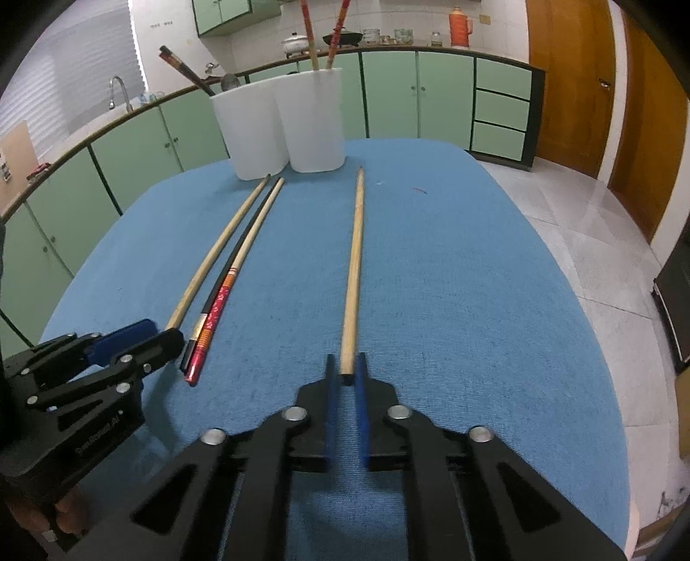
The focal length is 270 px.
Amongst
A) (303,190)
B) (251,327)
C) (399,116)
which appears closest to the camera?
(251,327)

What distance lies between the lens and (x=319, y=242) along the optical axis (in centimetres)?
19.7

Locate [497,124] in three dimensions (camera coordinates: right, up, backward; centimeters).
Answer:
(100.0, 111.3, -125.4)

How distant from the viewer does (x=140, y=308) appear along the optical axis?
175mm

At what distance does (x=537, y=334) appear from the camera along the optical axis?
0.408 feet

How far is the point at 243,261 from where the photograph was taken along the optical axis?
0.193 metres

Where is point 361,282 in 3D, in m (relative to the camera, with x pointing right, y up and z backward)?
(0.010, 0.007, -0.166)

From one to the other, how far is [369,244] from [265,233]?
9.2cm

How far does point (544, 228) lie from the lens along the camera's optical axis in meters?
0.978

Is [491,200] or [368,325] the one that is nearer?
[368,325]

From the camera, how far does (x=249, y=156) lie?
0.275m

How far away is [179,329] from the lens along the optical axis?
156mm

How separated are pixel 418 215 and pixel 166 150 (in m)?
1.652

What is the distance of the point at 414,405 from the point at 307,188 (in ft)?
0.769

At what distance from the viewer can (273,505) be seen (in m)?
0.040

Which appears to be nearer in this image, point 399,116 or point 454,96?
point 454,96

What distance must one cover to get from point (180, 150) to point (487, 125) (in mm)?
1969
